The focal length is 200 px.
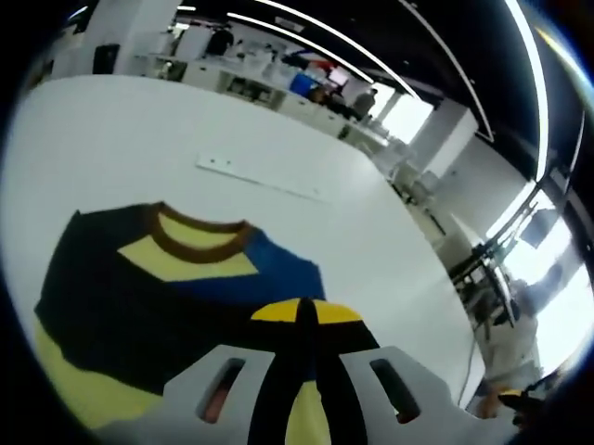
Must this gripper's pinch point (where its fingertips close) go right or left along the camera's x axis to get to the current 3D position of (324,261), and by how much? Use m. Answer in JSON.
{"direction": "right", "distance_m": 0.032}

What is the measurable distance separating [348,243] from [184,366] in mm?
323

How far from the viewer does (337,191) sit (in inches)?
19.58

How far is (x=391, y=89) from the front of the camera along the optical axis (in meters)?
6.01

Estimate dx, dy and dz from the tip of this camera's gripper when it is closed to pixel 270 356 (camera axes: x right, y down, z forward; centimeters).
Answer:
(-1.0, 0.0, -6.6)

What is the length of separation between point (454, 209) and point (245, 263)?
5150 millimetres

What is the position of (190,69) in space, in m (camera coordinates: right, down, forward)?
(-1.175, -1.524, 1.337)

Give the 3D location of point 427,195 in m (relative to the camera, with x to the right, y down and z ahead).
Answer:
(2.067, -0.383, 2.856)

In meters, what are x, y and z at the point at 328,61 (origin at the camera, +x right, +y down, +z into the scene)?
(0.977, -6.572, 6.336)

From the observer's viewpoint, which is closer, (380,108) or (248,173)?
(248,173)

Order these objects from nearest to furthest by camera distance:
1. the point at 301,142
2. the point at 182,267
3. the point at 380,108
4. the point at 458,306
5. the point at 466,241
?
the point at 182,267 < the point at 458,306 < the point at 301,142 < the point at 466,241 < the point at 380,108

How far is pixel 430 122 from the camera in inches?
131.61

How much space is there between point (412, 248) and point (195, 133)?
63.4 centimetres

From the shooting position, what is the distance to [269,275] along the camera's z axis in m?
0.23

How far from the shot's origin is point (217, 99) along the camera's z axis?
61.0 centimetres

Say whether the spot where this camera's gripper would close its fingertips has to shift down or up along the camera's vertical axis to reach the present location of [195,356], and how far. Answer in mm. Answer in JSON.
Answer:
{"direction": "down", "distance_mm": 71}

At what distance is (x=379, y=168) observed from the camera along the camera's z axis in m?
2.15

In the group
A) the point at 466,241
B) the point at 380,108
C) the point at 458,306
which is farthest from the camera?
the point at 380,108

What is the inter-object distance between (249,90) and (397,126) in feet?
16.13

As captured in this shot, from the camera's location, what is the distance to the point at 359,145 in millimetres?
2105

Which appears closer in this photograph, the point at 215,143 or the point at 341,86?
the point at 215,143

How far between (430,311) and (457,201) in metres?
4.88

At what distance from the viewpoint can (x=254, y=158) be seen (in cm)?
41.7

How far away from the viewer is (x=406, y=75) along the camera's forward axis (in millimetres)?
3908

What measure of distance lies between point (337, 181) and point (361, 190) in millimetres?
97

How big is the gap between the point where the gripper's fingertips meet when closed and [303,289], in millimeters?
117

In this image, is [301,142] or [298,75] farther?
[298,75]
